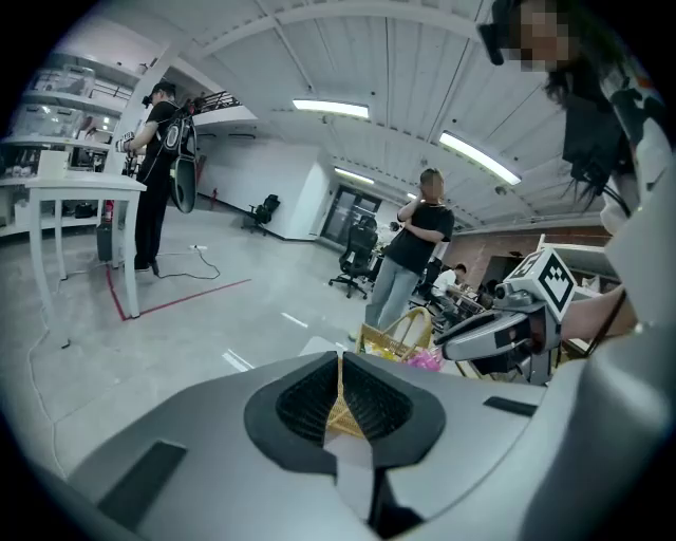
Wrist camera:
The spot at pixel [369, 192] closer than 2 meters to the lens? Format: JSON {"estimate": false}
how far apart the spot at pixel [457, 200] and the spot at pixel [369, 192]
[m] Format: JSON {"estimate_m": 2.6}
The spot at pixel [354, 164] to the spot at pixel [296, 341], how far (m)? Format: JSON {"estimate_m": 4.8}
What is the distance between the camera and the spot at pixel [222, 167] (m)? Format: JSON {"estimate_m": 4.0}
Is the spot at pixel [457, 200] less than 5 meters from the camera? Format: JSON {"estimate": true}
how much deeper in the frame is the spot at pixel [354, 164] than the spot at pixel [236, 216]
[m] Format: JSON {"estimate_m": 0.7}
